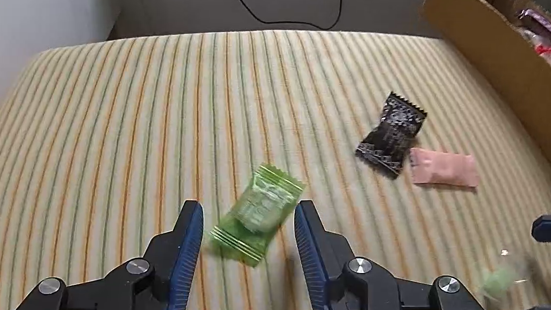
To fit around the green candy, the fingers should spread 1 inch.
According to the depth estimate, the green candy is 5 inches from the camera.
